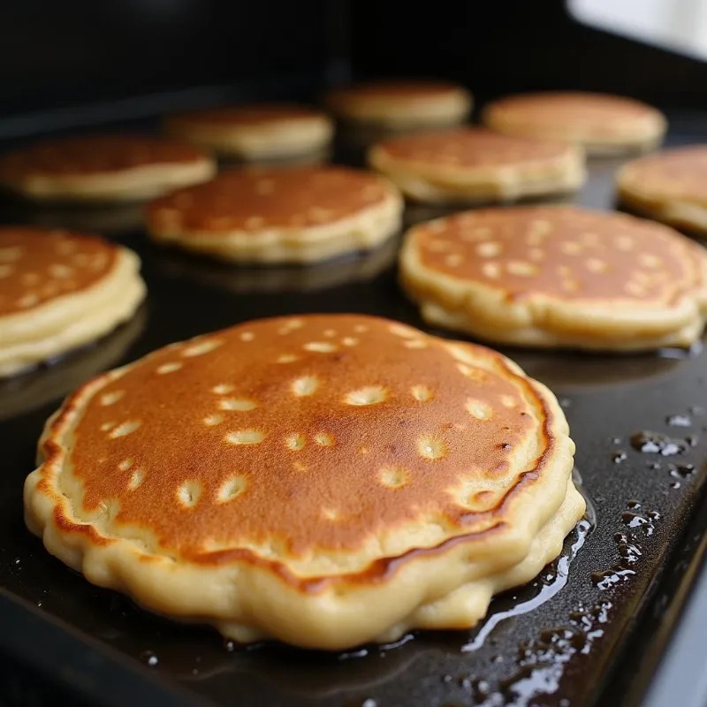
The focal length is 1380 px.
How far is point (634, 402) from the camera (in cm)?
31.9
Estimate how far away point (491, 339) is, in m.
0.35
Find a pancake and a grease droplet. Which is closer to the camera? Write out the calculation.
Pancake: pixel (307, 478), depth ≈ 25.7 cm
Grease droplet: pixel (657, 444), depth ≈ 30.1 cm
Comparison: 25.7 < 30.1
Answer: pancake
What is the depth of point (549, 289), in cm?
35.0
